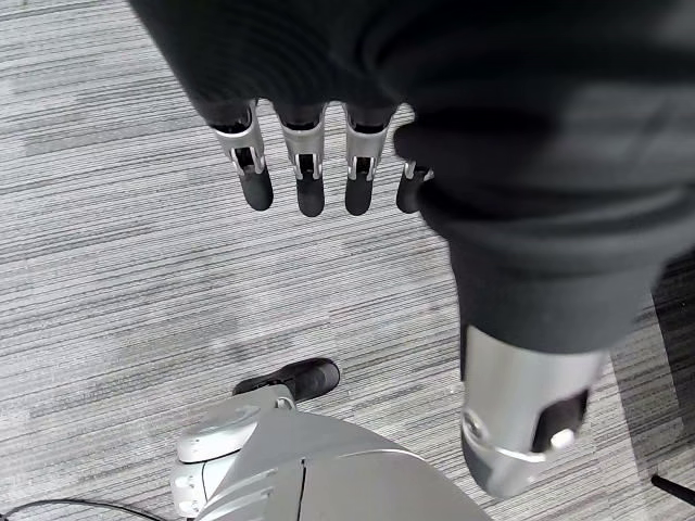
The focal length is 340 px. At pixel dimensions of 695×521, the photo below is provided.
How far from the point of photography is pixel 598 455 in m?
0.685

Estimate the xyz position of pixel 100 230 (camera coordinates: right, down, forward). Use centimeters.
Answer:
(-42.4, -8.3, 57.2)

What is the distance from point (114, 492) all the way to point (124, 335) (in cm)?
24.5

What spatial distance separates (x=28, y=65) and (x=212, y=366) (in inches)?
23.95

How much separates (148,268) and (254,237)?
7.17 inches

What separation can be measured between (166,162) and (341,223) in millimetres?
323

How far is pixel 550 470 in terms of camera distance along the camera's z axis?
66.3 centimetres

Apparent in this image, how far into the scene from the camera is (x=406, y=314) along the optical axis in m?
0.636

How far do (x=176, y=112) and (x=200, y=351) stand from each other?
425 mm

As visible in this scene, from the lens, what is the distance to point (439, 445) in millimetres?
624

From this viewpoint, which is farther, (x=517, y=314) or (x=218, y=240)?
(x=218, y=240)

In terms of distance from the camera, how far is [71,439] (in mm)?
542

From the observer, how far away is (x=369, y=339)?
0.622 m

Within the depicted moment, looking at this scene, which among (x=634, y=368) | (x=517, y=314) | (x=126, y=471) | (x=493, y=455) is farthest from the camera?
(x=634, y=368)

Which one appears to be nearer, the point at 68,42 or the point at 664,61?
the point at 664,61

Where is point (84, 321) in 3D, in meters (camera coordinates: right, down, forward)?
(-0.439, 0.068, 0.557)

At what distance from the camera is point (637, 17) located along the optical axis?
3.9cm

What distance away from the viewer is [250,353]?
590 millimetres

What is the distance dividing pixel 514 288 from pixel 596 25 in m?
0.040

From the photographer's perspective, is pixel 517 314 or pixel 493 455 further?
pixel 493 455

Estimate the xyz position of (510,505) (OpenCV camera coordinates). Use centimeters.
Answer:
(29.7, 42.5, 64.3)

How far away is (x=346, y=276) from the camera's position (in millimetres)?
626

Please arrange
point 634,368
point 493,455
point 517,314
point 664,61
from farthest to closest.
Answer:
point 634,368
point 493,455
point 517,314
point 664,61
